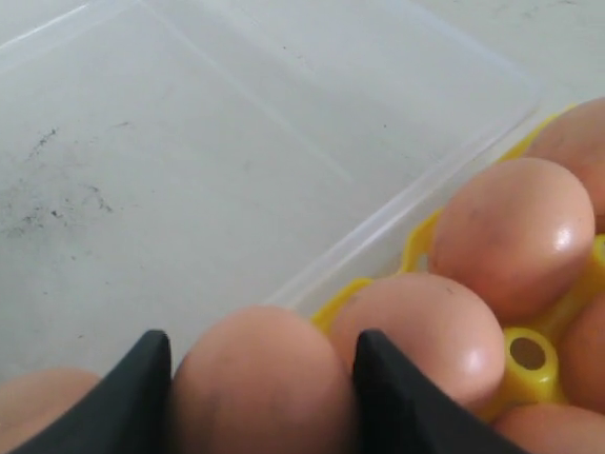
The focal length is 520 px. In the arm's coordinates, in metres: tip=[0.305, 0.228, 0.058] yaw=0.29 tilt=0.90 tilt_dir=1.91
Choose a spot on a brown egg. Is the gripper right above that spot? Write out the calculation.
Brown egg: at (258, 421)
Where the gripper would land: (264, 369)
Gap right in the picture ≈ 0.000 m
Gap up in the picture ≈ -0.017 m
Picture right, in the arm's axes = (cos(yaw), sin(yaw)) = (cos(0.29), sin(0.29)) = (0.958, 0.286)
Picture up, in the arm's axes = (-sin(yaw), cos(yaw)) = (-0.286, 0.958)
Move = gap right × picture right + gap up × picture up = 0.000 × (0.958, 0.286) + (-0.017) × (-0.286, 0.958) = (0.005, -0.016) m
Goal = tip + move = (0.305, 0.228) + (0.005, -0.016) = (0.310, 0.212) m
Distance to move = √(0.005² + (-0.016)²) = 0.017 m
Lined up (within 0.02 m)? 0.017 < 0.02, so yes
